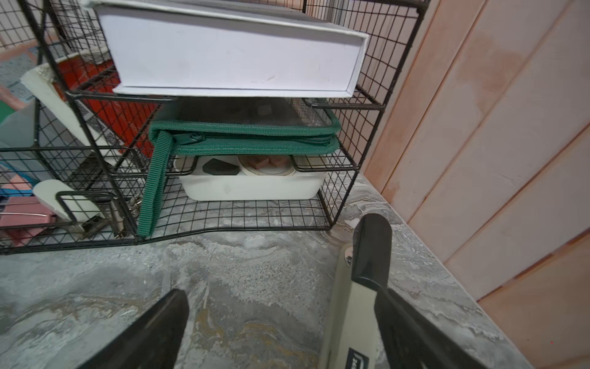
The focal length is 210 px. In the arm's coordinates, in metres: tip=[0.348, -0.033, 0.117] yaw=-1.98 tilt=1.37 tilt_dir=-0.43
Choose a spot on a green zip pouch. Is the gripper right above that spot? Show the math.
Green zip pouch: pixel (243, 140)
Spot straight below the gripper: (277, 368)
Gap right in the image ≈ -0.042 m
Gap up in the image ≈ 0.133 m
Image right, in the arm's axes = (cos(yaw), sin(yaw)) = (cos(-1.98), sin(-1.98)) = (-0.398, -0.917)
Image up, in the arm's axes = (-sin(yaw), cos(yaw)) = (0.917, -0.398)
Move = gap right * image right + gap up * image up = -0.042 * (-0.398, -0.917) + 0.133 * (0.917, -0.398) = (0.139, -0.014) m
Goal = tip + move = (0.348, -0.033) + (0.139, -0.014) = (0.487, -0.047) m
Length of the move = sqrt(0.139^2 + (-0.014)^2) = 0.140 m
Lined up (within 0.02 m)? 0.140 >= 0.02, so no
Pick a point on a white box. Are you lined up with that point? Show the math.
White box: pixel (236, 61)
Spot straight below the gripper: (277, 368)
Gap right in the image ≈ -0.038 m
Gap up in the image ≈ 0.113 m
Image right, in the arm's axes = (cos(yaw), sin(yaw)) = (cos(-1.98), sin(-1.98)) = (-0.398, -0.917)
Image up, in the arm's axes = (-sin(yaw), cos(yaw)) = (0.917, -0.398)
Move = gap right * image right + gap up * image up = -0.038 * (-0.398, -0.917) + 0.113 * (0.917, -0.398) = (0.119, -0.010) m
Goal = tip + move = (0.348, -0.033) + (0.119, -0.010) = (0.467, -0.043) m
Length of the move = sqrt(0.119^2 + (-0.010)^2) = 0.119 m
Lined up (within 0.02 m)? 0.119 >= 0.02, so no
